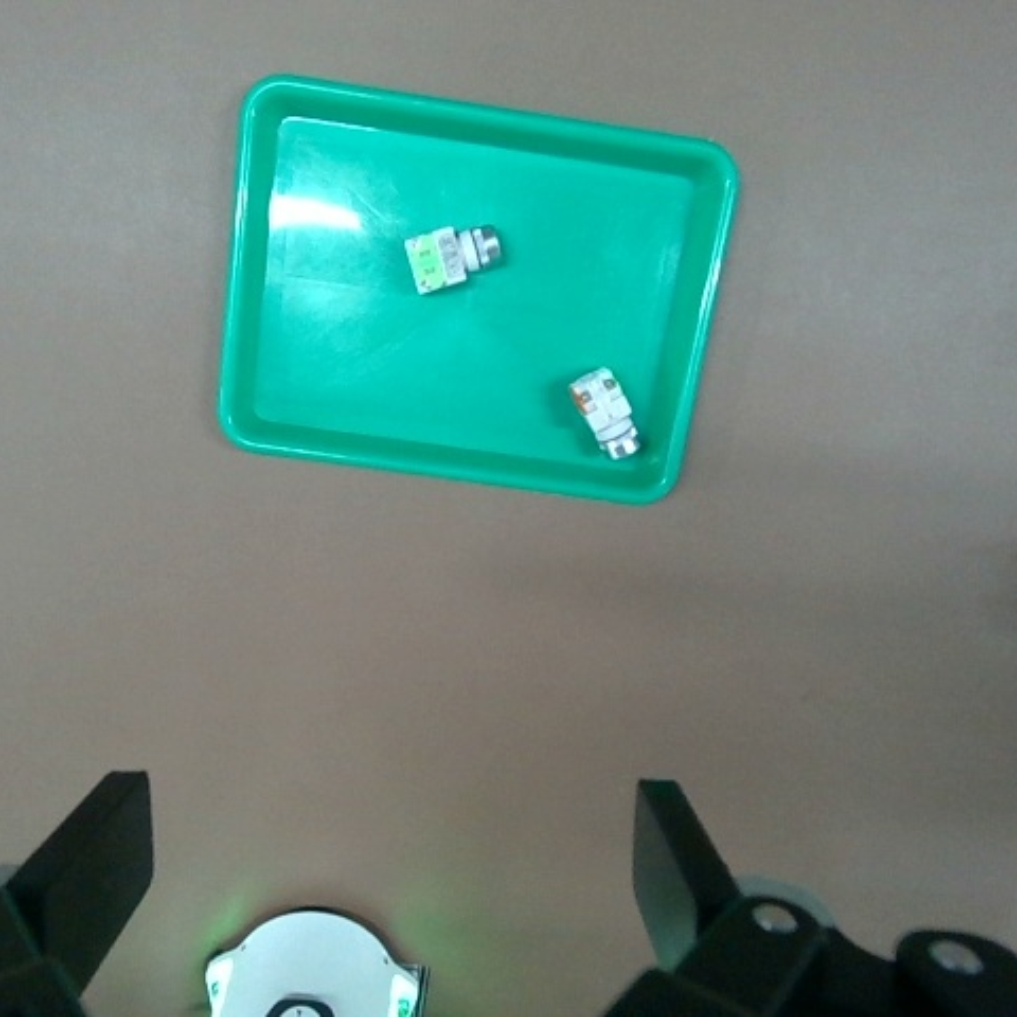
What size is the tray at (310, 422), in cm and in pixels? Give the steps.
Physical size ≈ 33.8 cm
Edge pixels: (231, 257), (708, 331)
Size in the image = √((708 − 231)² + (331 − 257)²) = 483 px
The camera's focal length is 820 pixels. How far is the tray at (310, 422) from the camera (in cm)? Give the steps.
Depth = focal length × physical size / size in the image = 820 × 33.8 / 483 = 57.4 cm
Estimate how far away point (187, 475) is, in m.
0.624
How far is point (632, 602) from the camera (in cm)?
65.5
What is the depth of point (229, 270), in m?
0.570
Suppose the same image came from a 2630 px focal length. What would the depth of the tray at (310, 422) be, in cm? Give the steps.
Depth = focal length × physical size / size in the image = 2630 × 33.8 / 483 = 184.0 cm
